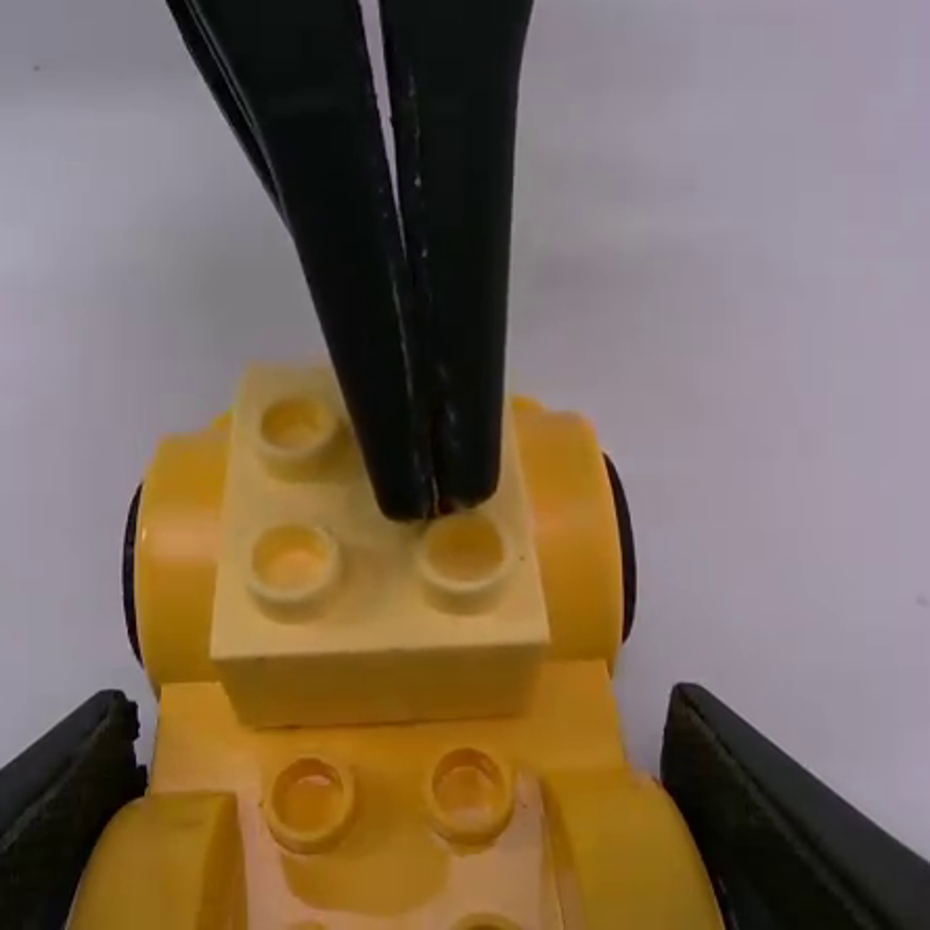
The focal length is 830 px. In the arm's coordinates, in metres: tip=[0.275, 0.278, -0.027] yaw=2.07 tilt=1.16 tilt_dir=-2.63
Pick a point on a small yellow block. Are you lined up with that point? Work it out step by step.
Small yellow block: pixel (357, 616)
Where the gripper would land if it went straight down: (404, 738)
Gap right in the picture: about -0.004 m
Gap up in the picture: about 0.002 m
Picture right, in the arm's axes = (cos(yaw), sin(yaw)) = (cos(2.07), sin(2.07)) = (-0.479, 0.878)
Picture up, in the arm's axes = (-sin(yaw), cos(yaw)) = (-0.878, -0.479)
Move = gap right * picture right + gap up * picture up = -0.004 * (-0.479, 0.878) + 0.002 * (-0.878, -0.479) = (0.000, -0.004) m
Goal = tip + move = (0.275, 0.278) + (0.000, -0.004) = (0.275, 0.274) m
Distance to move = sqrt(0.000^2 + (-0.004)^2) = 0.004 m
Lined up (within 0.02 m)? 0.004 < 0.02, so yes
